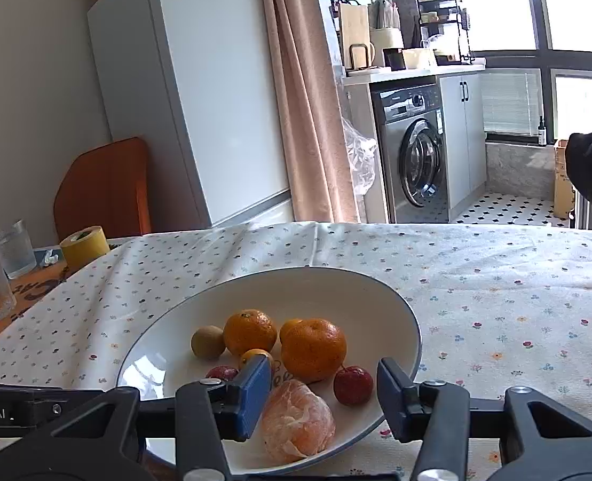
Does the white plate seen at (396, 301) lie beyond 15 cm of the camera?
Yes
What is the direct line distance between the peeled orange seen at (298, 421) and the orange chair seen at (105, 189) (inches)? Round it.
About 47 in
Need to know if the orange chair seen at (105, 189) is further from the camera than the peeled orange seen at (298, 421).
Yes
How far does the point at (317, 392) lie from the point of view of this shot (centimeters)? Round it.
About 25 cm
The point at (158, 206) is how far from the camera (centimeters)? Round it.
About 124 cm
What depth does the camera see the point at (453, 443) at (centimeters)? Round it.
About 6 cm
